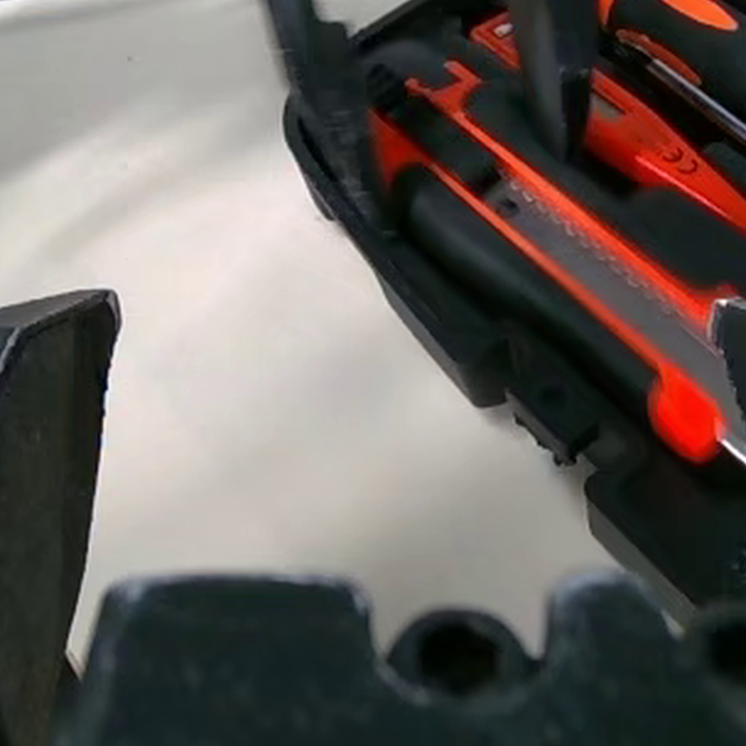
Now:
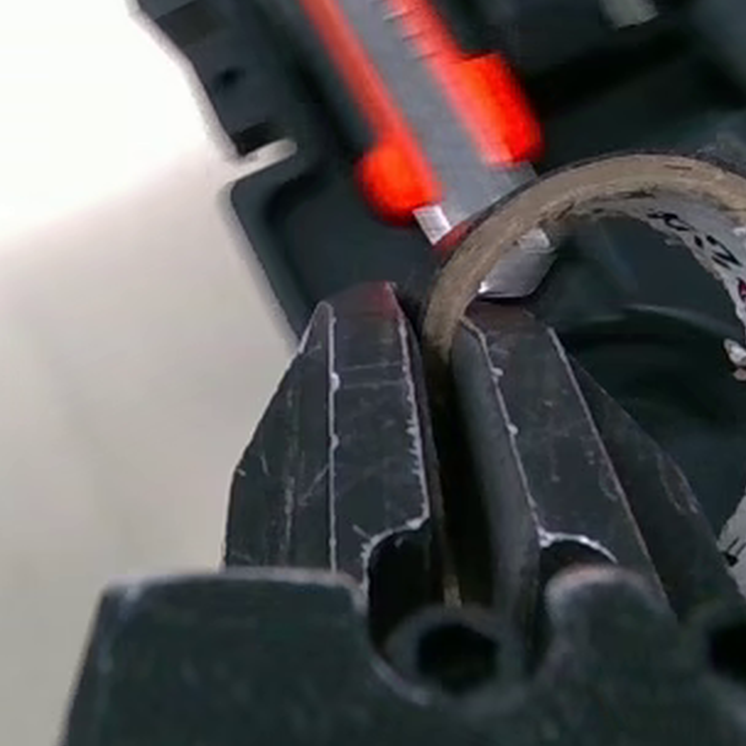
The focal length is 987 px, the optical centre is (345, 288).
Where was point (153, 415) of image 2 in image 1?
hidden
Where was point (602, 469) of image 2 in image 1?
on the gripper
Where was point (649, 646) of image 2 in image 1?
on the gripper
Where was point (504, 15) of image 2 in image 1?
hidden
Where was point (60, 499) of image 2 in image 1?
out of view
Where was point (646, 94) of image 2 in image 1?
out of view
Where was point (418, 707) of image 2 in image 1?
on the gripper
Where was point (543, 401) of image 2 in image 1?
on the gripper
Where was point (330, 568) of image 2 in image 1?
on the gripper
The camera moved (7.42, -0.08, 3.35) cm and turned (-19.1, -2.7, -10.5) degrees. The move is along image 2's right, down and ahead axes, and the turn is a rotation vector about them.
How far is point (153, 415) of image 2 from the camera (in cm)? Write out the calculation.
In image 1: hidden, so can't triangulate
Depth ~ 17.5 cm
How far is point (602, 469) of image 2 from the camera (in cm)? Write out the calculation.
In image 1: it moves with the camera, so can't triangulate
Depth ~ 6.8 cm
